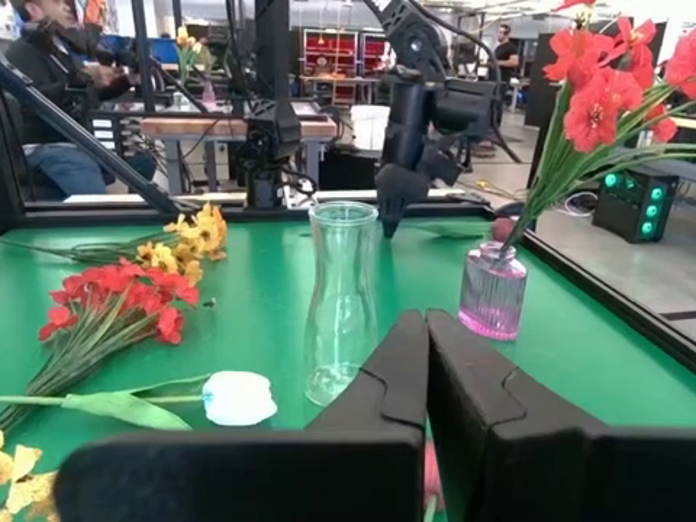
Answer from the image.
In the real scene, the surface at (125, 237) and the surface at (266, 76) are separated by 12 in, point to point.
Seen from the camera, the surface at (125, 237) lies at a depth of 26 in.
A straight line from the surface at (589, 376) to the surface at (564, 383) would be 1 in long.
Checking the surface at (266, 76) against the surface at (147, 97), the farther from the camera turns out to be the surface at (147, 97).
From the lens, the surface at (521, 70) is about 180 in away.
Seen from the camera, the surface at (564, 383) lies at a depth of 15 in.
